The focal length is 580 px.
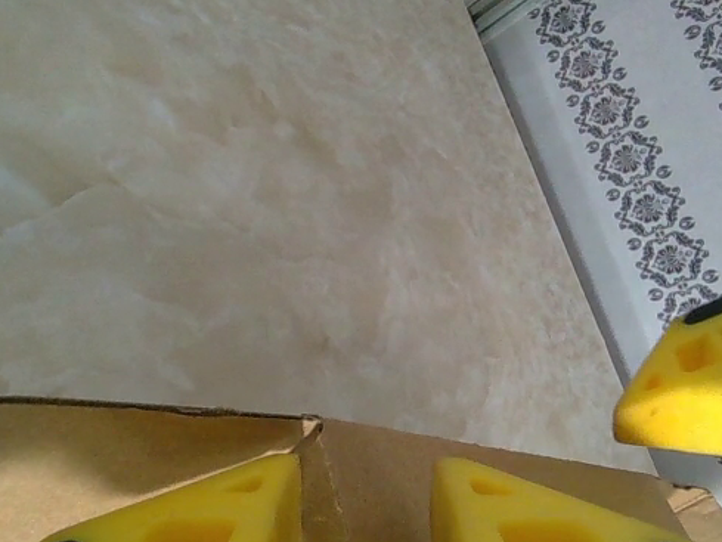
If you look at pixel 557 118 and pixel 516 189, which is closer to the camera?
pixel 516 189

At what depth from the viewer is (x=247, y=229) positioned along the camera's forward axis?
0.296m

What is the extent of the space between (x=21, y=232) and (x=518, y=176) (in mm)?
471

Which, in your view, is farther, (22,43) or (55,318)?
(22,43)

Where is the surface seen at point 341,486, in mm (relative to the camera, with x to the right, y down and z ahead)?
(-3, 34, 90)

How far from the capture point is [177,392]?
0.774ft

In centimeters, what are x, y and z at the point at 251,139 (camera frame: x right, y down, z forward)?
(-6.0, -7.3, 32.2)

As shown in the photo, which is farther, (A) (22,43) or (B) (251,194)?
(B) (251,194)

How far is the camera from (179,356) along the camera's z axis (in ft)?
0.795

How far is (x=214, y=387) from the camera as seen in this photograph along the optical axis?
249 mm

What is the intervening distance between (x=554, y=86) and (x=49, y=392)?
0.641 m

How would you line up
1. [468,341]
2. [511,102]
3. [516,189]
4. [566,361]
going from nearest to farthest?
[468,341]
[566,361]
[516,189]
[511,102]

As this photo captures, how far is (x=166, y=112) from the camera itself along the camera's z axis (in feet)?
0.933

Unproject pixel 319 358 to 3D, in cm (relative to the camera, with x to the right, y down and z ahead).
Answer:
(-2.1, 4.5, 29.9)

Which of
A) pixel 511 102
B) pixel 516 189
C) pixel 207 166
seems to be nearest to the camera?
pixel 207 166

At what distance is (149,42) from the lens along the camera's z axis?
0.964 feet

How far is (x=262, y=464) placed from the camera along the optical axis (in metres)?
0.085

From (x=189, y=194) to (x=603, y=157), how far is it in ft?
1.717

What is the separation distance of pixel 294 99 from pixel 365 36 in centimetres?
13.1

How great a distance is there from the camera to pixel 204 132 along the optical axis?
0.299m

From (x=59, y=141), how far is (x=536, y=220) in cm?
44.8

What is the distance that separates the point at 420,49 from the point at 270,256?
31.1cm

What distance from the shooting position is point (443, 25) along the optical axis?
1.908 feet
